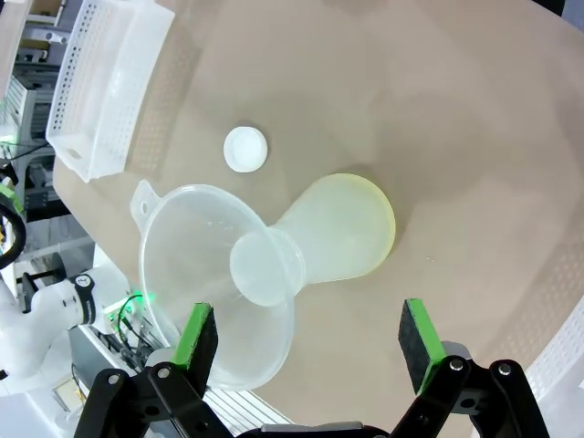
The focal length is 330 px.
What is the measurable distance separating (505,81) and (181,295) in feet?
1.058

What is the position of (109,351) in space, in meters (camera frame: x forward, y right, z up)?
(0.799, -0.527, -0.359)

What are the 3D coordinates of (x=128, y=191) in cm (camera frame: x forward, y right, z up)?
(49.3, -26.9, 5.7)

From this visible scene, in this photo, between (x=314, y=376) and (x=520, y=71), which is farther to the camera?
(x=314, y=376)

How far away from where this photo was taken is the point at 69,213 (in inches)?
80.39

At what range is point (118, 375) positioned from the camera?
9.1 cm

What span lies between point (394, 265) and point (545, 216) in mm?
161

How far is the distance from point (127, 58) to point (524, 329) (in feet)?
1.906

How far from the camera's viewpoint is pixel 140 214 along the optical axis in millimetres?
485

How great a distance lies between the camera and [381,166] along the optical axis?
0.313 metres

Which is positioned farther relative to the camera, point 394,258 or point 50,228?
point 50,228

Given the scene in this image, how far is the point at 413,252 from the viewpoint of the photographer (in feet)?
1.021

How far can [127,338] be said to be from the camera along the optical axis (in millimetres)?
733

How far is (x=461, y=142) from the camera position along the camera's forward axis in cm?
27.5

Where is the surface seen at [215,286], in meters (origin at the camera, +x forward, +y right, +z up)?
(0.198, -0.048, -0.037)

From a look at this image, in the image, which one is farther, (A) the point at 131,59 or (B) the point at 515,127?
(A) the point at 131,59

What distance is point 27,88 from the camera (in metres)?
1.035

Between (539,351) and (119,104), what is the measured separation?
0.615 meters

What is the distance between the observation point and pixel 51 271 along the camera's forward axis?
2440mm

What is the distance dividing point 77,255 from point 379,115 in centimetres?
266.7

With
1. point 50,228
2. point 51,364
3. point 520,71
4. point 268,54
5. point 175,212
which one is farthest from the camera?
point 50,228

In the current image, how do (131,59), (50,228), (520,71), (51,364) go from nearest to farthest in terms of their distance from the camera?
(520,71) < (131,59) < (51,364) < (50,228)

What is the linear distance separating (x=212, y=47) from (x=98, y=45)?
11.56 inches
